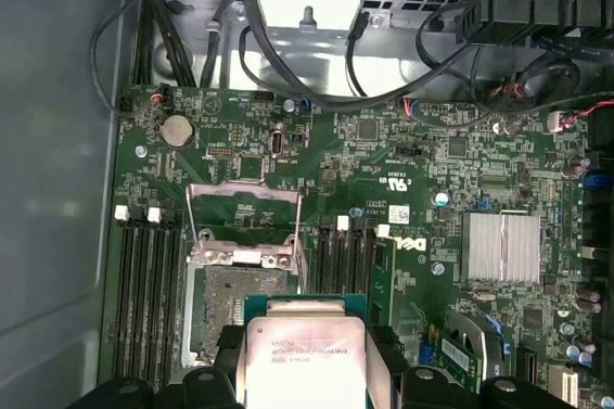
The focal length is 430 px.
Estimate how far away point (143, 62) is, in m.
0.296
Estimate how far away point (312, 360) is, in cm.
15.1
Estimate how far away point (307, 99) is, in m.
0.269
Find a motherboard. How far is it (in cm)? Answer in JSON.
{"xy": [250, 193], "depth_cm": 27.6}
